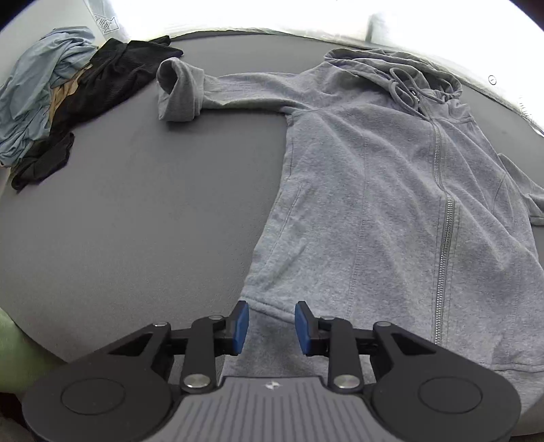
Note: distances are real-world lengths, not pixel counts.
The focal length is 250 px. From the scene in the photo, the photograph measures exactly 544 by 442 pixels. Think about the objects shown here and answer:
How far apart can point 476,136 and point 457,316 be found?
329mm

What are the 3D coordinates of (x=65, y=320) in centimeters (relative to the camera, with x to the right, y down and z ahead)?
(-22.8, 8.1, 20.4)

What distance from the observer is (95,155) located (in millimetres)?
309

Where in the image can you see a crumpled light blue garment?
[40,88]

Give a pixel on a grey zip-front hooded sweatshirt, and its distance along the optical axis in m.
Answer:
[391,177], 0.252 m

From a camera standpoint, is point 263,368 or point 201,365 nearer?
point 201,365

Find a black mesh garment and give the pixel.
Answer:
(101,92)

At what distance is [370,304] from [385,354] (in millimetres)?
115

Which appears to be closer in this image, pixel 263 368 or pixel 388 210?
pixel 263 368

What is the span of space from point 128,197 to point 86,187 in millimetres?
94

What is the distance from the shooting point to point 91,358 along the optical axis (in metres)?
0.061

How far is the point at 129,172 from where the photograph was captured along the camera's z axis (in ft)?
0.934

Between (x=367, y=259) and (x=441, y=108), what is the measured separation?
33.9 centimetres

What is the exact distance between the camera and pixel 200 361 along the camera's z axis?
0.230 ft

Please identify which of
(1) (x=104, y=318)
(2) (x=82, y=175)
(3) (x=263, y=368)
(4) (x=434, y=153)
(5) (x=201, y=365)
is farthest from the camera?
(2) (x=82, y=175)

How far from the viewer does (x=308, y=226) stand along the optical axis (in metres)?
0.230

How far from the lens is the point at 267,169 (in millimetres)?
272

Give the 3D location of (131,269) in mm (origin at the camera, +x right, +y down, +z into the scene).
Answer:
(-141, 22, 227)

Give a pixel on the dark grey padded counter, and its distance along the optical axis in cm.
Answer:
[153, 221], 25.0 cm

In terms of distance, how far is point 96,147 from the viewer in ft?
1.046

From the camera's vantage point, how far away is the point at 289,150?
11.00 inches
